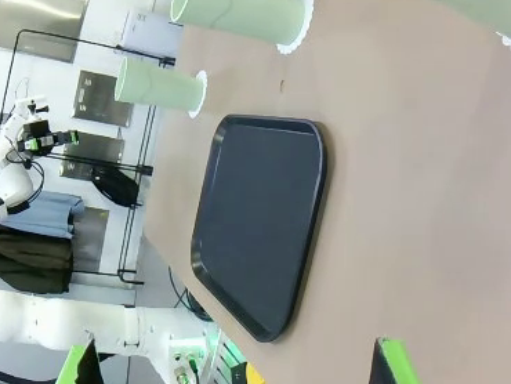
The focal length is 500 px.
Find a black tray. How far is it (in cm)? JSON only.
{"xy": [265, 173], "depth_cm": 65.0}
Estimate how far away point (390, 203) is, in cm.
42.3
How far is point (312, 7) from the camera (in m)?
0.593
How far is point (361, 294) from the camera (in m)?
0.443
